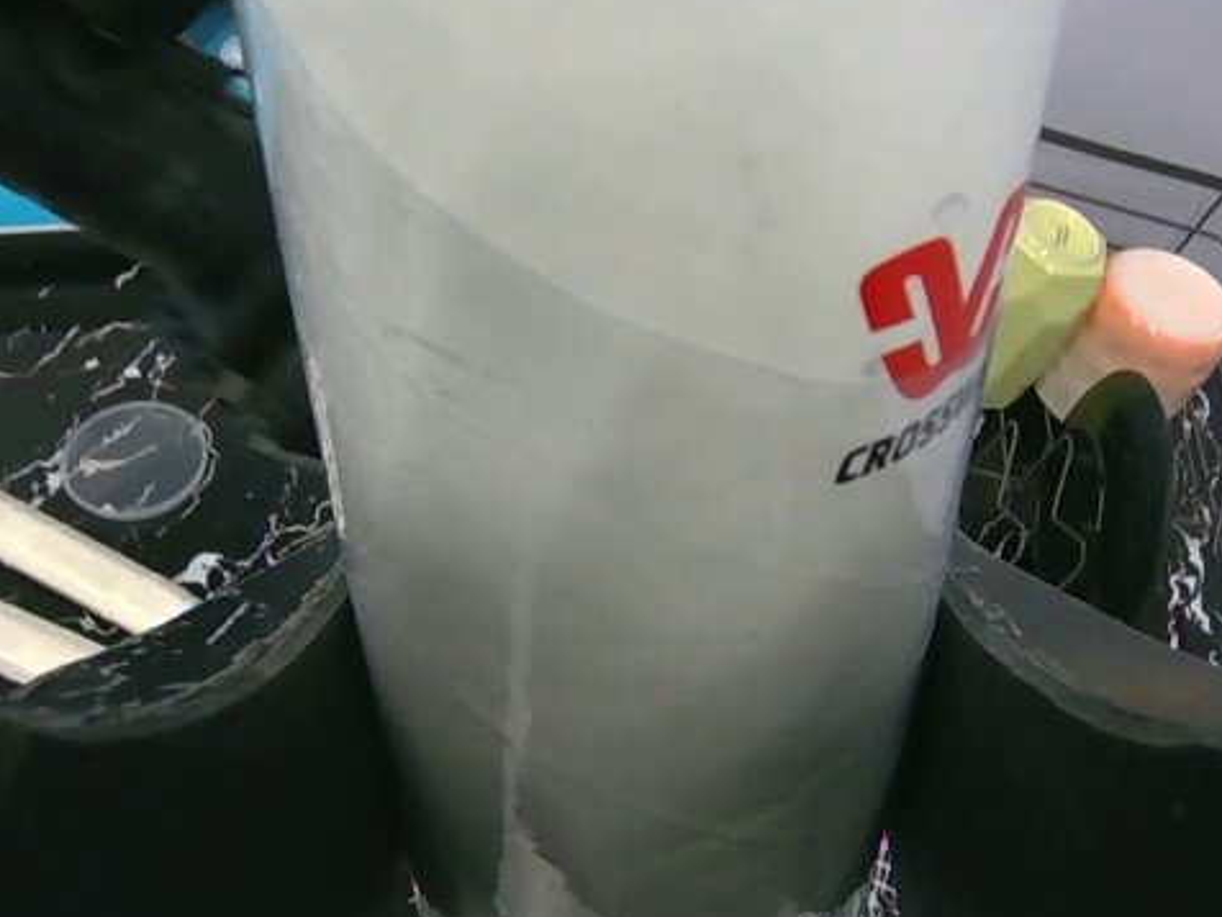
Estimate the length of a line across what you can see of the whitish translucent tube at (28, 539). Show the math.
Real span ≈ 2.7 cm
Opposite edges: (13, 569), (42, 512)
Apparent span = √((42 - 13)² + (569 - 512)²) = 64 px
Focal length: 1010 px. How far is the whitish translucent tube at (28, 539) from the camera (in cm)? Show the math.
Depth = focal length × real span / apparent span = 1010 × 2.7 / 64 = 42.6 cm
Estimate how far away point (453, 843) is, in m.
0.101
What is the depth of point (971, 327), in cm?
7.5
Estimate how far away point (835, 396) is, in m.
0.070
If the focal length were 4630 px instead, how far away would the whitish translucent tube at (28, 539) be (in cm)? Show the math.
Depth = focal length × real span / apparent span = 4630 × 2.7 / 64 = 195.3 cm
